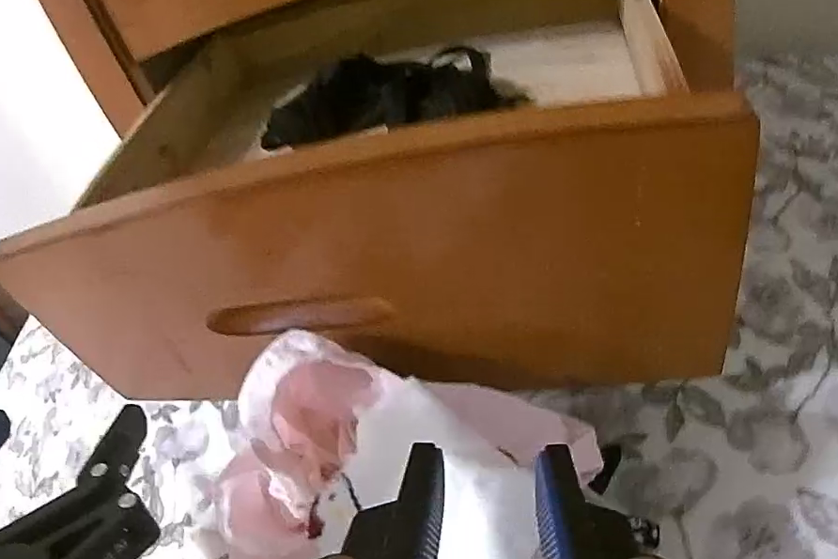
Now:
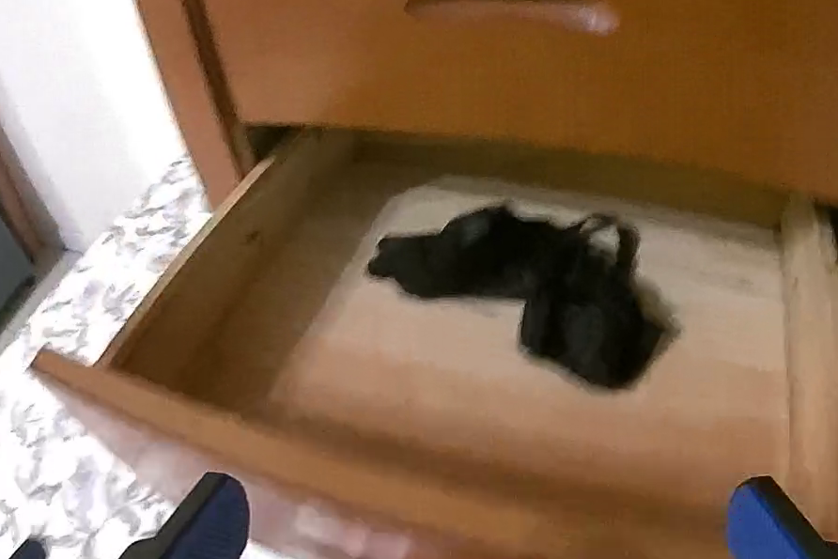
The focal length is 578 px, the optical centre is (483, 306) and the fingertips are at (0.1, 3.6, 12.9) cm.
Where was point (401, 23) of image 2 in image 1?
out of view
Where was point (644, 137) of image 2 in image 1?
out of view
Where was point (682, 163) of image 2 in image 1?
out of view
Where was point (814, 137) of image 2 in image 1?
out of view
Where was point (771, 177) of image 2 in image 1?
out of view
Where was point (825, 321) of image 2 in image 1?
[641, 26]
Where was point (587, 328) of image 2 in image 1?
[440, 106]
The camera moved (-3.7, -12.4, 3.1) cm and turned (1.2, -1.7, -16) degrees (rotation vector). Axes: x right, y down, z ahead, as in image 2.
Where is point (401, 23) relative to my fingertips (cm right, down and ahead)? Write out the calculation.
Same point in image 1: out of view, so can't triangulate
Depth by eye ≈ 25.4 cm
Right of the camera ≈ -4.0 cm
Down from the camera ≈ -13.8 cm
Offset = (right, down, depth) - fingertips = (-4.0, -13.8, 25.4) - (0.1, 3.6, 12.9) = (-4.1, -17.4, 12.5) cm
Between the fingers? no
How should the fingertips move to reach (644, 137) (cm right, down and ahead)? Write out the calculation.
Same point in image 1: out of view, so can't triangulate
Depth by eye ≈ 26.2 cm
Right of the camera ≈ 7.7 cm
Down from the camera ≈ -8.1 cm
Offset = (right, down, depth) - fingertips = (7.7, -8.1, 26.2) - (0.1, 3.6, 12.9) = (7.6, -11.7, 13.3) cm
Between the fingers? no
